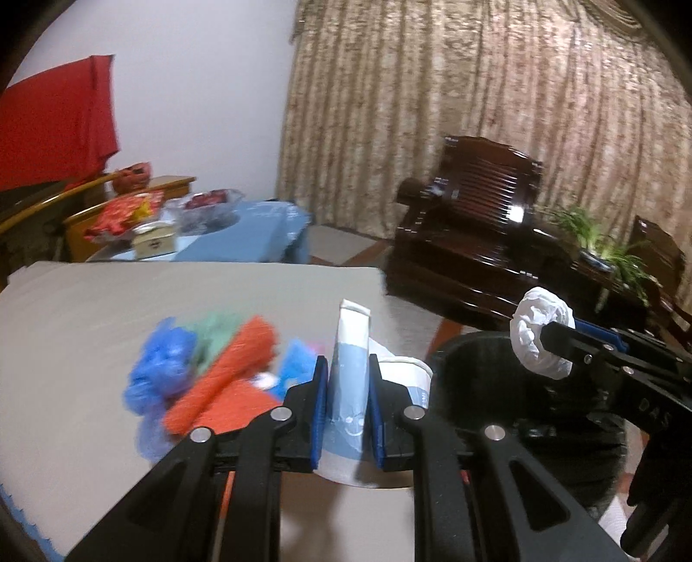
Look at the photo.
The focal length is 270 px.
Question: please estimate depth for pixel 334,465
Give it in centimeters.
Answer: 8.3 cm.

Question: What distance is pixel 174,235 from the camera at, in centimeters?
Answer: I'd estimate 54.8 cm.

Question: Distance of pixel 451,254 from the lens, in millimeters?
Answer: Looks like 1173 mm.

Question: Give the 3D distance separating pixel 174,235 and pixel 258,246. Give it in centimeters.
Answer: roughly 22.5 cm

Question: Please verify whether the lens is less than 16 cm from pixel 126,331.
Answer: no

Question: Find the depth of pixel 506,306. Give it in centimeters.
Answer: Roughly 110.1 cm.

